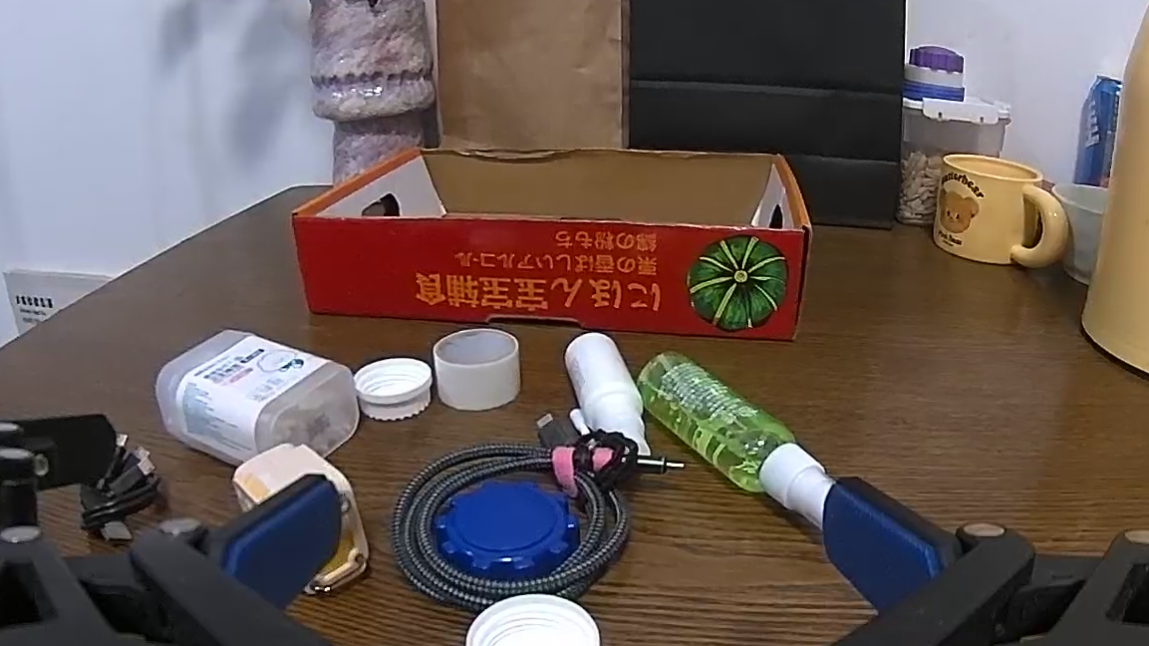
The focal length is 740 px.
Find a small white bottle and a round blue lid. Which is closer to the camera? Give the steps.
Small white bottle: pixel (242, 395), depth ≈ 30.5 cm
Round blue lid: pixel (496, 529), depth ≈ 26.2 cm
Depths: 26.2 < 30.5
Closer to the camera: round blue lid
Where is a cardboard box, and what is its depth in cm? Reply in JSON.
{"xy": [652, 241], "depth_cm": 42.8}
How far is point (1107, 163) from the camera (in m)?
0.64
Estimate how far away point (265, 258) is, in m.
0.61
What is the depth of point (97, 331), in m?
0.47
